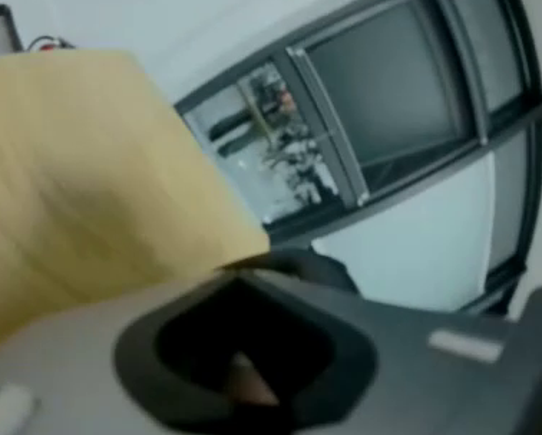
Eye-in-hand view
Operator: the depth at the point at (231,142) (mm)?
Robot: 2098
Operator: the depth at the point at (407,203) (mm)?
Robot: 1114
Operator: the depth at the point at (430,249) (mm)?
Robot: 1288
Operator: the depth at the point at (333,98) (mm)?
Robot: 1045
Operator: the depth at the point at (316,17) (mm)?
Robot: 592
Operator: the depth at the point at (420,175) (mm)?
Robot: 1011
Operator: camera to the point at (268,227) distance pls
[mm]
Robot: 1337
